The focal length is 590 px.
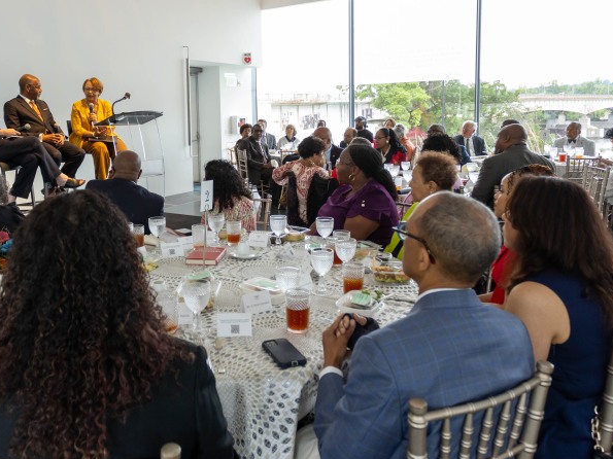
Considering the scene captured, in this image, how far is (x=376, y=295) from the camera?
7.04 ft

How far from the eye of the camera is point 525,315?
157 centimetres

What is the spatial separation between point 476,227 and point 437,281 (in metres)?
0.15

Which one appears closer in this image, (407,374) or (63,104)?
(407,374)

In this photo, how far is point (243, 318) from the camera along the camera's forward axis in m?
1.79

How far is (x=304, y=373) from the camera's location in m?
1.59

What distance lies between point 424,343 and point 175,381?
50cm

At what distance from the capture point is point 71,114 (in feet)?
24.0

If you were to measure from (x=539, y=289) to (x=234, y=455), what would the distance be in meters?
0.90

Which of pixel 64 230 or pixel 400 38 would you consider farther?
pixel 400 38

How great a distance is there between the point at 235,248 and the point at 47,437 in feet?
6.22

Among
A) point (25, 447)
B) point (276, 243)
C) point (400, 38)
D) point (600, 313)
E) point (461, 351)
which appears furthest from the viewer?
point (400, 38)

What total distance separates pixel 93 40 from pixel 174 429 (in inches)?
327

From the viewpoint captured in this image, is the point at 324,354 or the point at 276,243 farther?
the point at 276,243

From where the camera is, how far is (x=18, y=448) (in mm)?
1016

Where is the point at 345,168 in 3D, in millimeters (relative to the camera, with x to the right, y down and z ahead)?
(241, -387, 3741)

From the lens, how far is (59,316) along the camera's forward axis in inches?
41.9

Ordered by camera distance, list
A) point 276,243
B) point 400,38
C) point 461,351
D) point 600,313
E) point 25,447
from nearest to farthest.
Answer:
point 25,447 → point 461,351 → point 600,313 → point 276,243 → point 400,38

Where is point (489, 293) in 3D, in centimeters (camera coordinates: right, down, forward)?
(71, 25, 235)

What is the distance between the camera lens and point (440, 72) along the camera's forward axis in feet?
35.9

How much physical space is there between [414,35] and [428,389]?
10.7 metres

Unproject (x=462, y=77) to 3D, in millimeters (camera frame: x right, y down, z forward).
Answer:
(2754, -2713, 10757)

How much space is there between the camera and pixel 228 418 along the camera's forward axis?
62.1 inches
